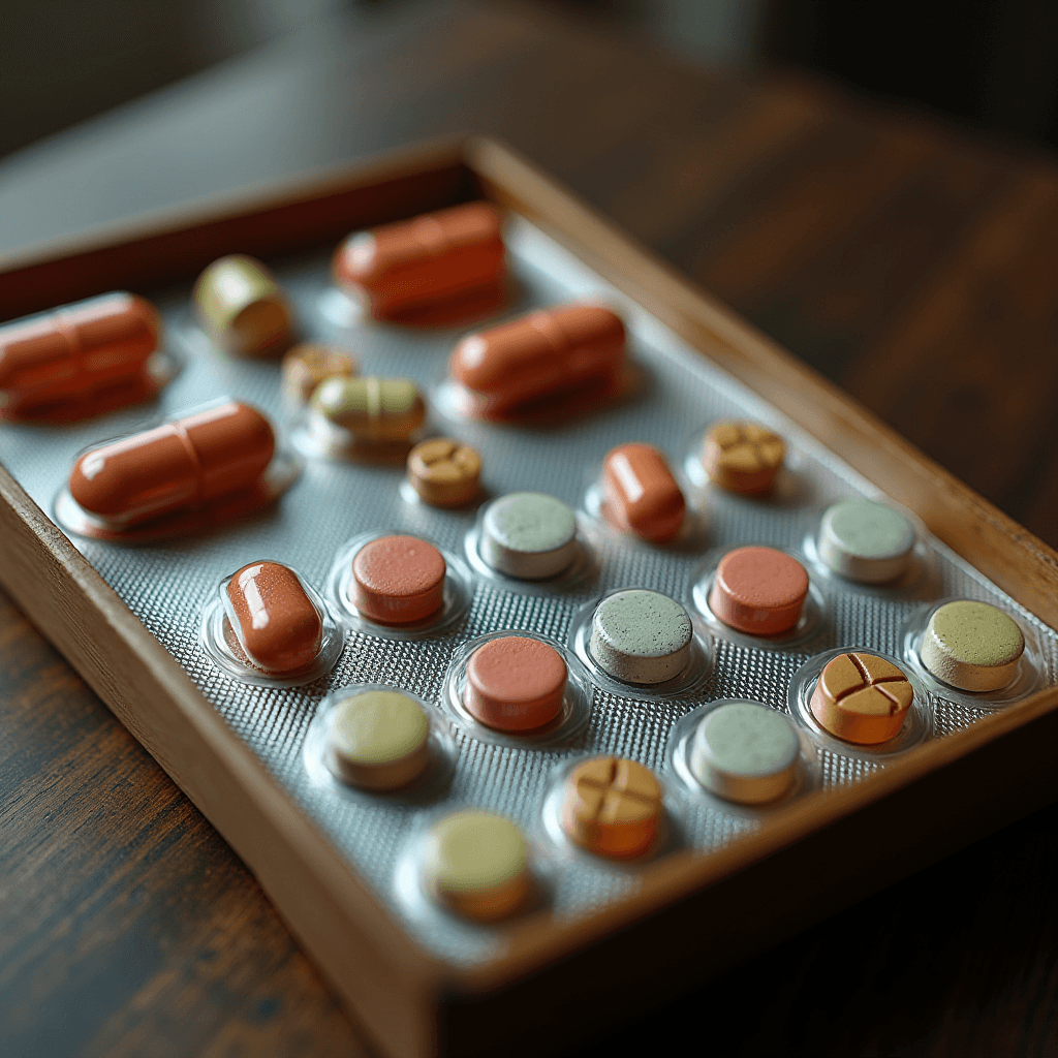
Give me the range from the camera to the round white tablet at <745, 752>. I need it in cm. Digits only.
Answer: 14.7
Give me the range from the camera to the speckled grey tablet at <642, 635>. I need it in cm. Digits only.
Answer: 15.8
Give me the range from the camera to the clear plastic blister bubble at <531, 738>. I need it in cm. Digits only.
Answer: 15.2
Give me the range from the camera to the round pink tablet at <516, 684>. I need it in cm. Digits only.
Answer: 15.2
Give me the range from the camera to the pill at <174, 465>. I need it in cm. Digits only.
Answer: 16.9
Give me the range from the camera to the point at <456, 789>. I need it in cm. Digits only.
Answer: 14.7
